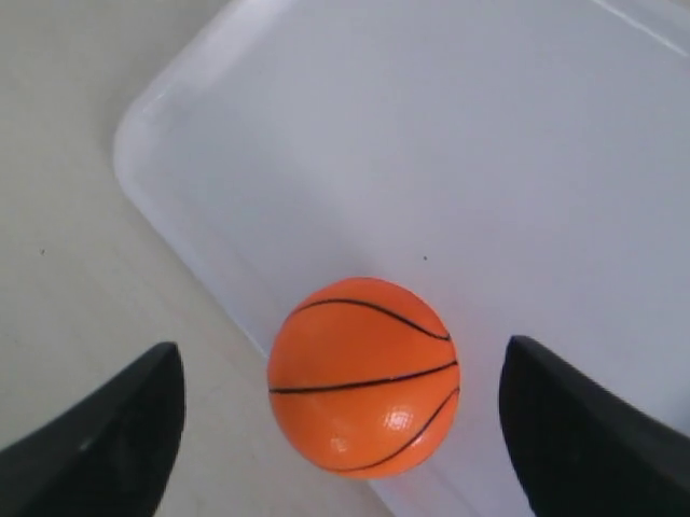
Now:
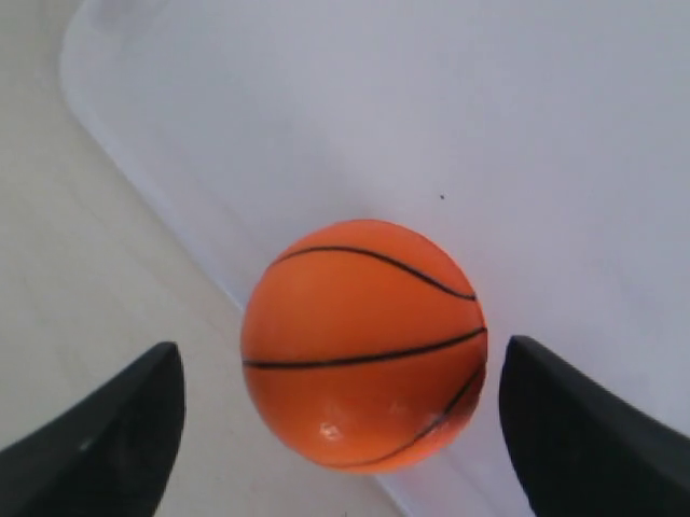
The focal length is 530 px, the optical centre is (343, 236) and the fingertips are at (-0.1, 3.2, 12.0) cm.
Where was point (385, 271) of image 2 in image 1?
[379, 318]
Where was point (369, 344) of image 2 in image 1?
[366, 370]
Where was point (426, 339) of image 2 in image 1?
[411, 370]
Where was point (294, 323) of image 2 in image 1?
[310, 356]
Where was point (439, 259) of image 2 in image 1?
[420, 308]
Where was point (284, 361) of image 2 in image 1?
[301, 387]
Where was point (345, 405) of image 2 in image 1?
[349, 421]
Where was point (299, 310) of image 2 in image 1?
[313, 347]
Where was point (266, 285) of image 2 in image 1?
[287, 329]
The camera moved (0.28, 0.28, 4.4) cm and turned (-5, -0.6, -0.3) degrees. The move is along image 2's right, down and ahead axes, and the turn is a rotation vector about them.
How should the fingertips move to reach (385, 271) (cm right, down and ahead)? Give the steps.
Same point in image 1: (379, 318)
Lens distortion: small
Corrected for the turn = (379, 318) rotated by (5, 0.6, 0.3) degrees = (384, 271)
Shift in x = 384 - 385 = -1 px, too small to triangulate
Depth ≈ 11.9 cm
Right of the camera = (x - centre x) × depth / focal length = (385 - 343) × 11.9 / 530 = 0.9 cm
Down from the camera = (y - centre y) × depth / focal length = (271 - 236) × 11.9 / 530 = 0.8 cm
From the fingertips = (right, down, depth) - fingertips = (0.9, 0.8, 11.9) - (-0.1, 3.2, 12.0) = (1.0, -2.4, -0.1) cm
Between the fingers? no
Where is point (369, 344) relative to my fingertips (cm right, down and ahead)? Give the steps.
Same point in image 1: (366, 370)
Lens distortion: small
Corrected for the turn = (366, 370) rotated by (5, 0.6, 0.3) degrees = (371, 322)
Shift in y = 322 - 344 = -22 px
Pixels from centre = 322 - 236 = 86 px
Depth = (focal length × move down - pixels from centre × move ahead) / shift = (530 × 0.28 - 86 × 4.4) / (-22) = (148.4 - 378.4) / (-22) = -230 / (-22) = 10.5 cm
Right of the camera = (x - centre x) × depth / focal length = (369 - 343) × 10.5 / 530 = 0.5 cm
Down from the camera = (y - centre y) × depth / focal length = (344 - 236) × 10.5 / 530 = 2.1 cm
From the fingertips = (right, down, depth) - fingertips = (0.5, 2.1, 10.5) - (-0.1, 3.2, 12.0) = (0.6, -1.1, -1.5) cm
Between the fingers? maybe
